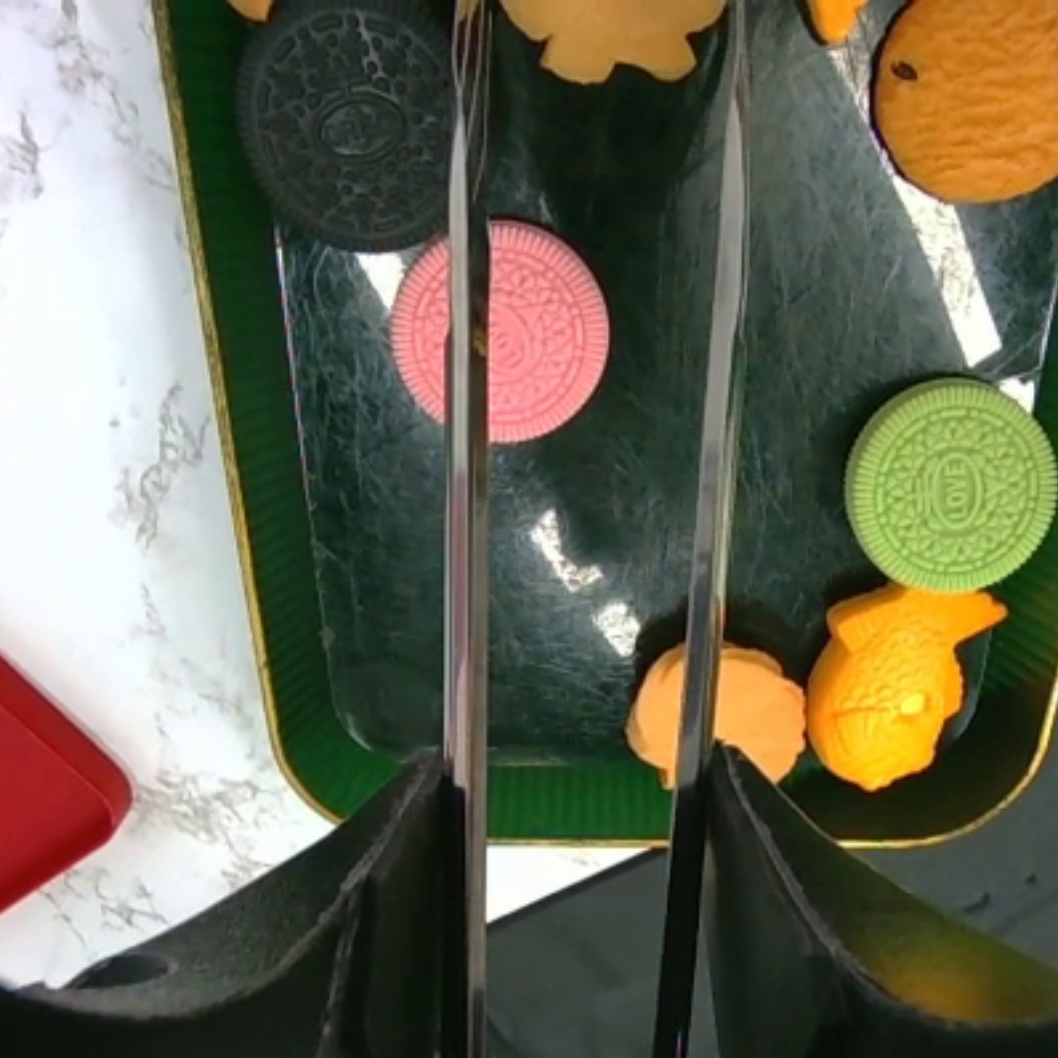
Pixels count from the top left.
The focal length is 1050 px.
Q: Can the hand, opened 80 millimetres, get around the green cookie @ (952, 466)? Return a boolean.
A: True
